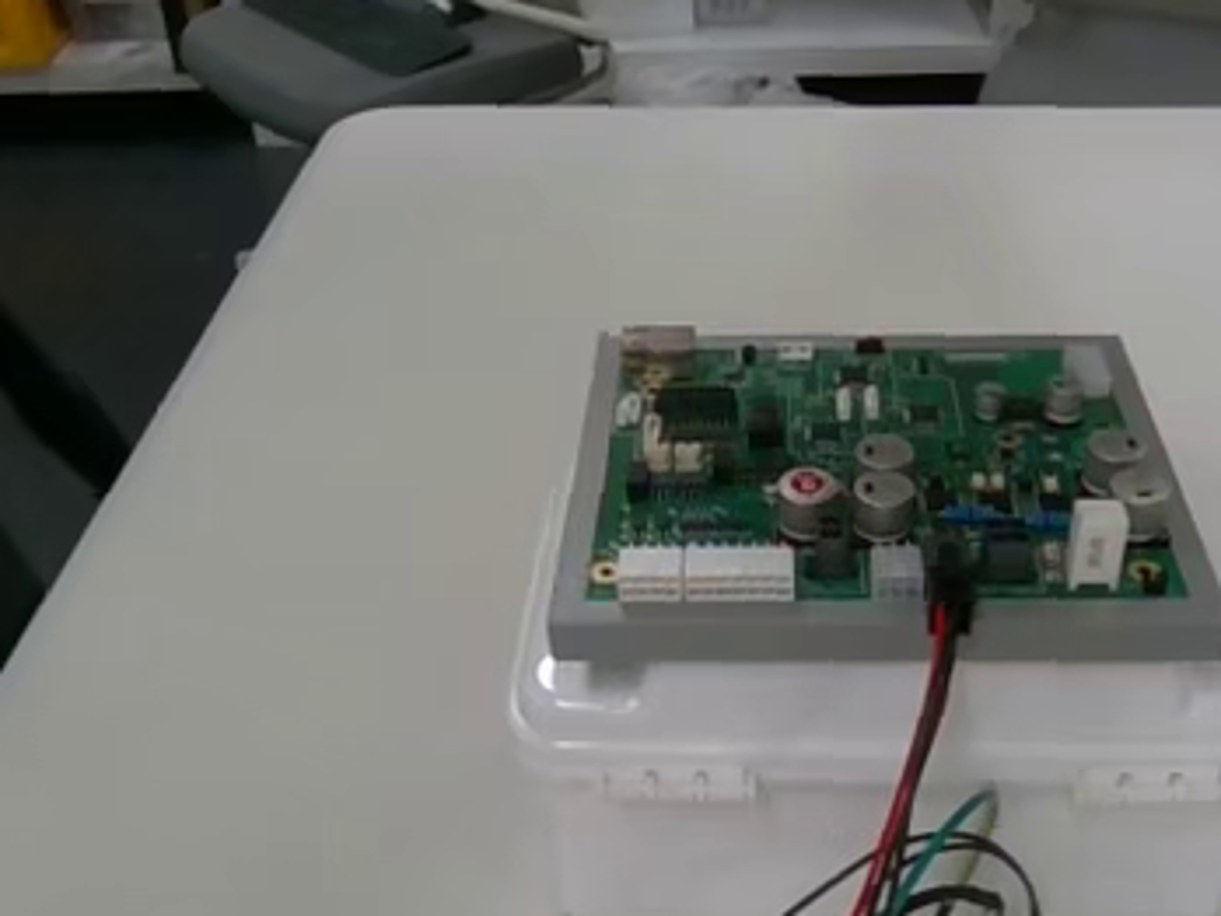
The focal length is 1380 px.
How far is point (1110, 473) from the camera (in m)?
0.425
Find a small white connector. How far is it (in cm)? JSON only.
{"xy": [704, 571], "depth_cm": 39.7}
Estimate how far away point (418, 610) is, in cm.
63.2
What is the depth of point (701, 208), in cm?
96.9
